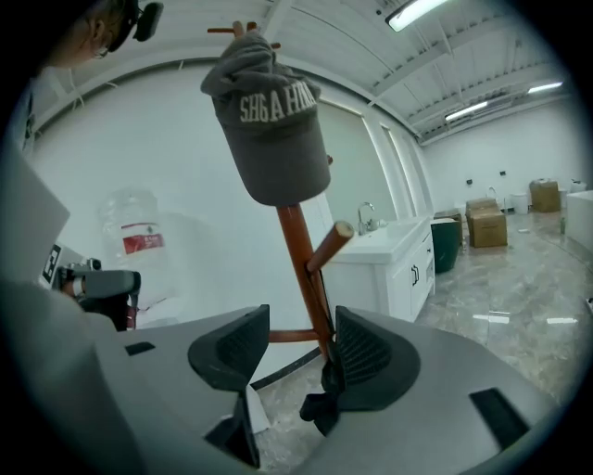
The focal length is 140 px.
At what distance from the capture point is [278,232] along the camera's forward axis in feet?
2.768

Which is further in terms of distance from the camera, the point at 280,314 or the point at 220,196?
the point at 280,314

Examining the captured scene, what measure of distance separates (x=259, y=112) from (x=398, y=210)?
2463 millimetres

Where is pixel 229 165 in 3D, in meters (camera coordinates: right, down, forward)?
(-0.412, -0.427, 0.730)

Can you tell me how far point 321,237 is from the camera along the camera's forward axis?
0.988 m

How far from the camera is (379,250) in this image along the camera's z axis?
0.556 meters

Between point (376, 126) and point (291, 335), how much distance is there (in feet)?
9.425

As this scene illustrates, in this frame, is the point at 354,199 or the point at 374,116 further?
the point at 374,116

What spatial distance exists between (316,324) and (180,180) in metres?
0.899

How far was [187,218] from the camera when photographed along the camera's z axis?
60.9 cm

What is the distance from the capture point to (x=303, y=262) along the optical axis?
0.563ft

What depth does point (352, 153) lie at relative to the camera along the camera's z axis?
4.919 feet

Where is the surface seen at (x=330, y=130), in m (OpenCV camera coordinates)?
(0.366, -1.230, 1.359)

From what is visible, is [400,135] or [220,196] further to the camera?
[400,135]

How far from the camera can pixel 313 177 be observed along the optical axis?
15.7 cm

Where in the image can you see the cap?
(273,129)

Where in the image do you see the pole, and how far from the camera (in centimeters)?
[301, 260], 17.2 centimeters

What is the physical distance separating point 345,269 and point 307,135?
0.735 meters

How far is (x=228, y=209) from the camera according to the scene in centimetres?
71.5
